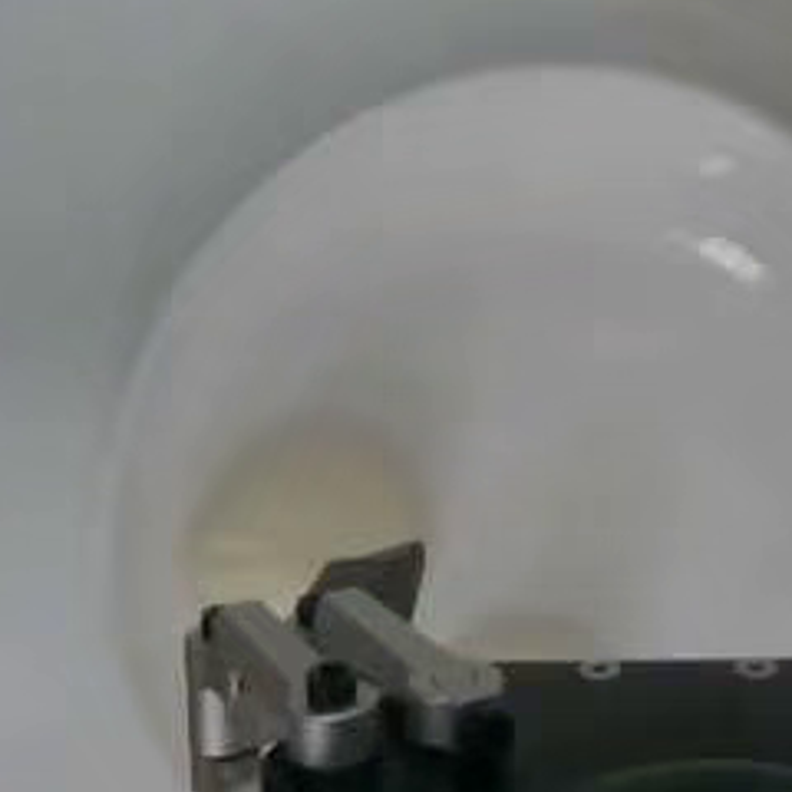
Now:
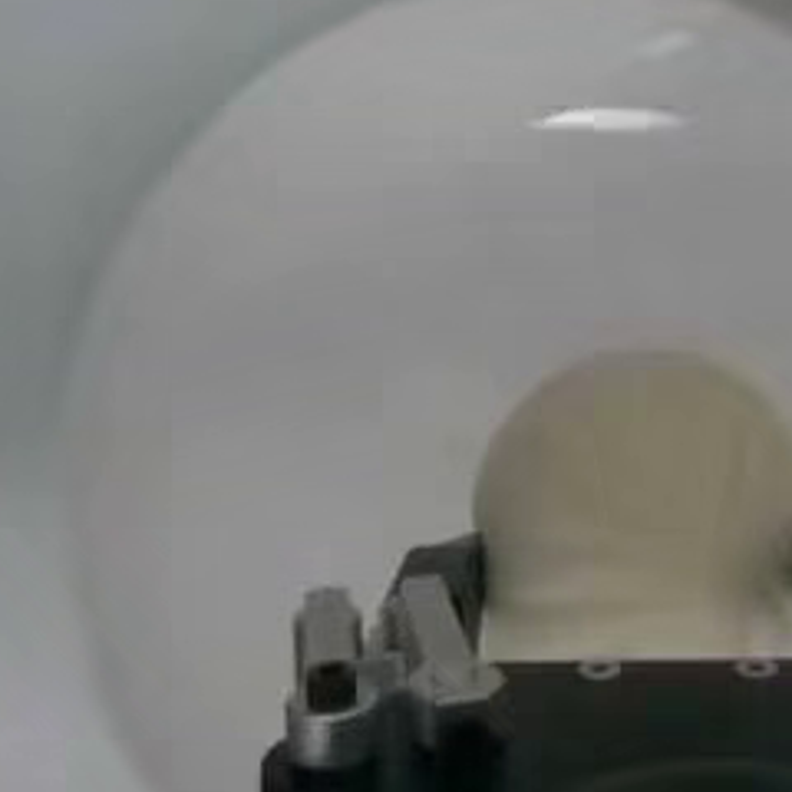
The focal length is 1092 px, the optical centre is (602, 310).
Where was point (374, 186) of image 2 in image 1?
[418, 235]
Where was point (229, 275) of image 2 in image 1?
[279, 299]
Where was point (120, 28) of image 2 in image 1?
[208, 63]
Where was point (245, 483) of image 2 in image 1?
[269, 485]
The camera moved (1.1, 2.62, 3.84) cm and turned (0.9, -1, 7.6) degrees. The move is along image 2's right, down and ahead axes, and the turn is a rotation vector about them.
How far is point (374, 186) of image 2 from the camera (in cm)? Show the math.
In image 1: (418, 235)
Lens distortion: small
With the camera's turn undone = (418, 235) rotated by (-0.9, 1, -7.6) degrees = (430, 276)
Shift in y = 276 − 186 = 90 px
Pixels from centre = 276 − 310 = -34 px
Depth = (focal length × move down − pixels from centre × move ahead) / shift = (1092 × 2.62 − (-34) × 3.84) / 90 = (2861.04 − (-130.56)) / 90 = 2991.6 / 90 = 33.2 cm
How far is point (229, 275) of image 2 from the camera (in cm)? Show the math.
In image 1: (279, 299)
Lens distortion: small
With the camera's turn undone = (279, 299) rotated by (-0.9, 1, -7.6) degrees = (302, 357)
Shift in y = 357 − 275 = 82 px
Pixels from centre = 357 − 310 = 47 px
Depth = (focal length × move down − pixels from centre × move ahead) / shift = (1092 × 2.62 − 47 × 3.84) / 82 = (2861.04 − 180.48) / 82 = 2680.56 / 82 = 32.7 cm
